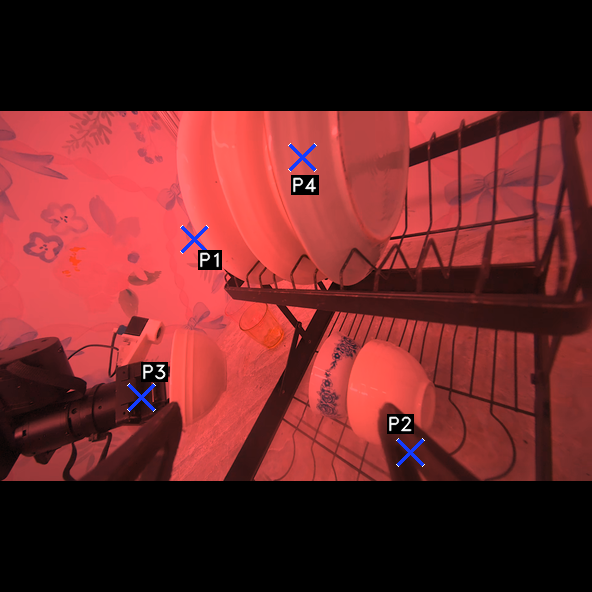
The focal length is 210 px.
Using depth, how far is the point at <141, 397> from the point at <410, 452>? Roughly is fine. About 31 centimetres apart.
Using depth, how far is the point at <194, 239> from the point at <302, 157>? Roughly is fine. Approximately 68 centimetres.
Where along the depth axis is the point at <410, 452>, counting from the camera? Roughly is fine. It's about 7 centimetres away.
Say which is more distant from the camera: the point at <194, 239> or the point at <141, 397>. The point at <194, 239> is further away.
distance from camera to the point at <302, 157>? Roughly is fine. Roughly 11 centimetres.
